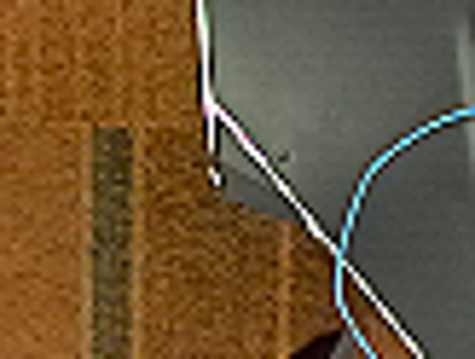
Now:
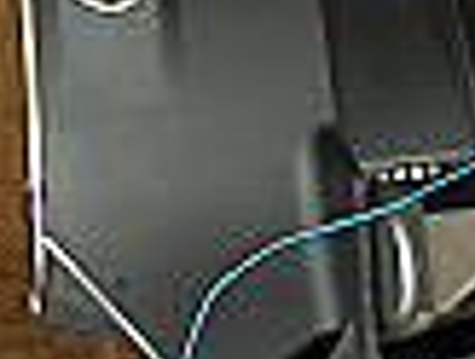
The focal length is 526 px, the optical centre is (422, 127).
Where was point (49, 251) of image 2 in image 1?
[218, 119]
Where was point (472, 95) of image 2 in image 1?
out of view
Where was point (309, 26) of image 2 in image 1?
out of view
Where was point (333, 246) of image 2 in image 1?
out of view
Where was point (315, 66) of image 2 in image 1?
out of view
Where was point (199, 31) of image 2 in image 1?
out of view
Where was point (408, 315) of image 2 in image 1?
out of view
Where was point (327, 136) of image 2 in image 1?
out of view
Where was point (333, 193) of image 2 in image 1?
out of view
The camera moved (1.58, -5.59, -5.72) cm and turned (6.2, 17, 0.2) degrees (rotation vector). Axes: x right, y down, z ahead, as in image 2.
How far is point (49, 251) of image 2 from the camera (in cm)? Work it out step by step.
Match in image 1: (218, 119)
Lens distortion: small
Corrected for the turn = (218, 119) rotated by (-6.2, -17, -0.2) degrees = (6, 182)
Disparity in y = 182 - 251 = -69 px
Pixels from centre = 182 - 127 = 55 px
Depth = (focal length * move down - pixels from centre * move ahead) / disparity = (526 * (-5.59) - 55 * (-5.72)) / (-69) = (-2940.34 - (-314.6)) / (-69) = -2625.74 / (-69) = 38.1 cm
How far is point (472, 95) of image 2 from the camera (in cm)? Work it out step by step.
Match in image 1: out of view, so can't triangulate
Depth ~ 57.4 cm
